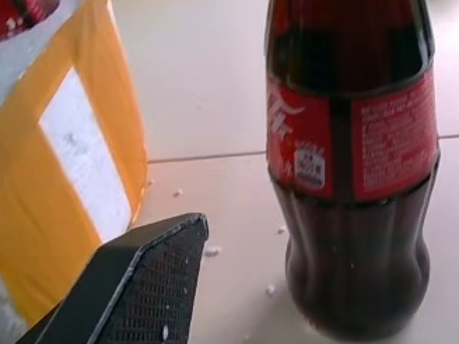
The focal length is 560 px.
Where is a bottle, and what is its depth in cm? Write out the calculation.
Pixel: (353, 139)
Endpoints: (268, 104), (433, 101)
Span in the image = √((433 − 268)² + (104 − 101)²) = 165 px
True span ≈ 4.9 cm
Distance = focal length × true span / span in the image = 560 × 4.9 / 165 = 16.6 cm
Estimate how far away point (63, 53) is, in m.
0.20
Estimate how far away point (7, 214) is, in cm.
16.5
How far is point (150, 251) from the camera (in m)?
0.08
